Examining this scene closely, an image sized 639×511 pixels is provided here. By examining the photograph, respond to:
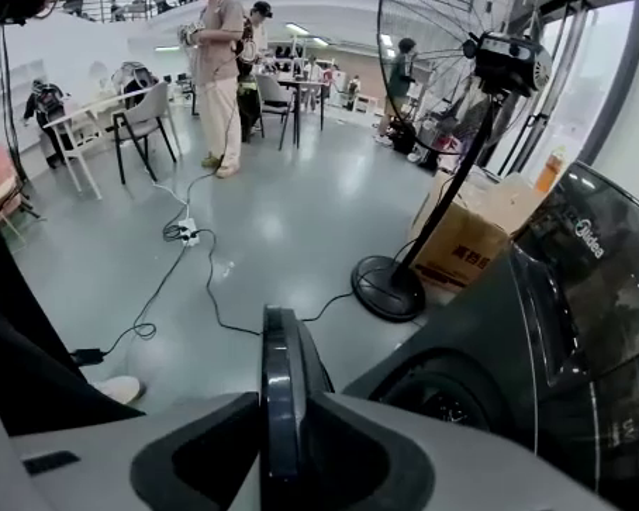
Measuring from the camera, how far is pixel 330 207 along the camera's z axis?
1601 millimetres

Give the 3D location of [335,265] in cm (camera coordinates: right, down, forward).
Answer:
(8.9, 5.3, 117.7)

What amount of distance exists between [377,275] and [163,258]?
1144mm

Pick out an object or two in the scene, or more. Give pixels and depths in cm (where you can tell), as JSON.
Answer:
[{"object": "cardboard box", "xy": [470, 235], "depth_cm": 97.5}, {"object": "thin dark door", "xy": [279, 355]}]

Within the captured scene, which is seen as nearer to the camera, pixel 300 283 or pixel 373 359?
pixel 373 359

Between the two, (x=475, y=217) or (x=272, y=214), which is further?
(x=272, y=214)

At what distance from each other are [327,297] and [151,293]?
2.790 ft

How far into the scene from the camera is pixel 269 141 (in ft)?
8.22

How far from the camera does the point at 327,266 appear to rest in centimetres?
115.5

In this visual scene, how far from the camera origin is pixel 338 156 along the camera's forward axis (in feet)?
8.15

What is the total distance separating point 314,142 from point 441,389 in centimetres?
298.7

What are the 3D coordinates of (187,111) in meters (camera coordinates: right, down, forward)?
(-2.594, -3.148, 3.636)

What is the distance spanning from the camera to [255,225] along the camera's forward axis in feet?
4.21

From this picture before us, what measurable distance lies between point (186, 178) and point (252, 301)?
140.1cm

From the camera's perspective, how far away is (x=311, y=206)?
1564mm

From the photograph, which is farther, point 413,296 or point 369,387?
point 413,296

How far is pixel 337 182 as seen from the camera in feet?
6.43

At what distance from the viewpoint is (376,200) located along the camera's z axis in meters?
1.85
